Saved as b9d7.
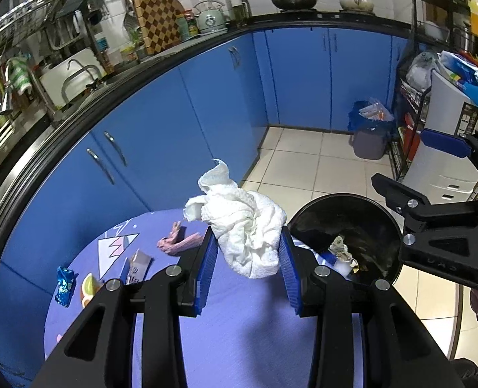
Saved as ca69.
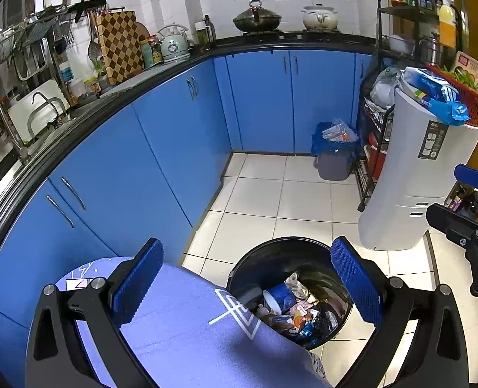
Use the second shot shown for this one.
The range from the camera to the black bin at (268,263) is 42.1 cm.
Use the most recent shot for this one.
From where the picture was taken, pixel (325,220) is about 98.2 cm away.
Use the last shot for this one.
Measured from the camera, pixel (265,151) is 143.9 cm away.
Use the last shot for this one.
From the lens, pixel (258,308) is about 48.1 cm away.
